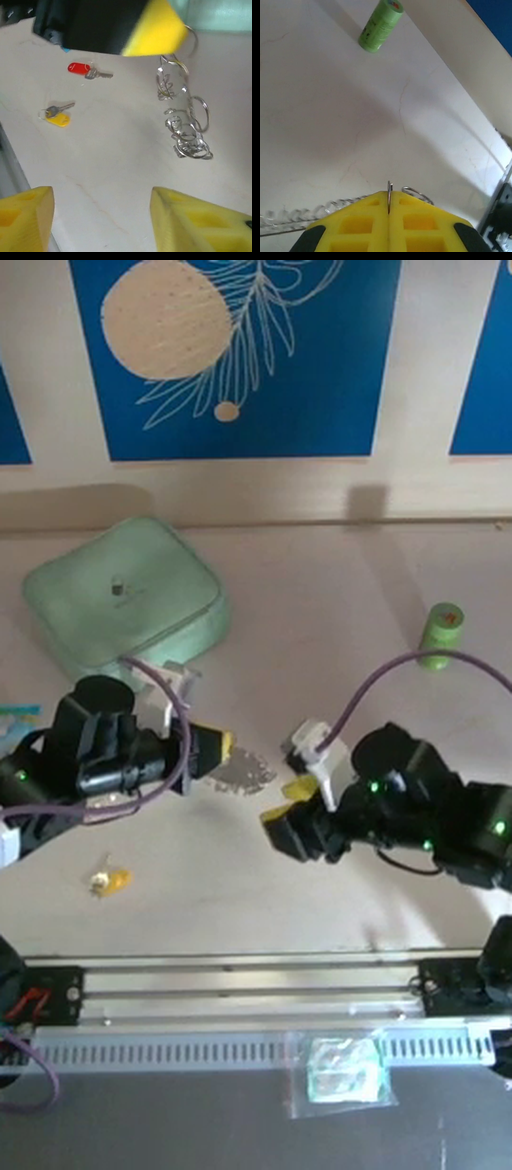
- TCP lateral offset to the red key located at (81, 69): Left by 0.039 meters
